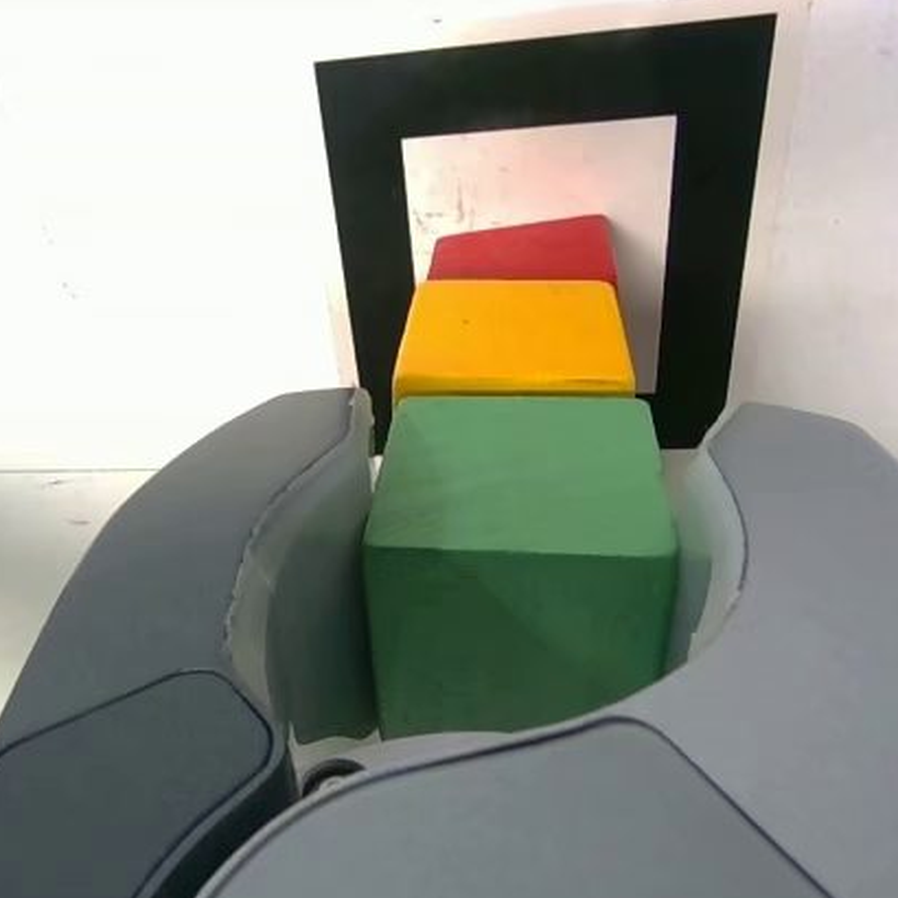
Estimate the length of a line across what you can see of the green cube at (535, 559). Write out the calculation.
True size ≈ 3.6 cm
Edges: (367, 569), (675, 552)
Size in pixels = √((675 − 367)² + (569 − 552)²) = 308 px
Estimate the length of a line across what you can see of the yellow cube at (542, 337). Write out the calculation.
True size ≈ 3.8 cm
Edges: (402, 343), (623, 334)
Size in pixels = √((623 − 402)² + (343 − 334)²) = 221 px
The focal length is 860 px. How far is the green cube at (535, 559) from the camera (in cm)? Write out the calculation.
Depth = focal length × true size / size in pixels = 860 × 3.6 / 308 = 10.1 cm
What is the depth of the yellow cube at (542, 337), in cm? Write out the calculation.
Depth = focal length × true size / size in pixels = 860 × 3.8 / 221 = 14.8 cm
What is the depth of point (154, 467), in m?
0.265
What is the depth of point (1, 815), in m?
0.065
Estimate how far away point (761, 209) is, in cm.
19.4
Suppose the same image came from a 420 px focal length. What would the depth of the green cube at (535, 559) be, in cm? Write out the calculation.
Depth = focal length × true size / size in pixels = 420 × 3.6 / 308 = 4.9 cm
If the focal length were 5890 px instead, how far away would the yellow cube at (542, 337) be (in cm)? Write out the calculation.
Depth = focal length × true size / size in pixels = 5890 × 3.8 / 221 = 101.3 cm
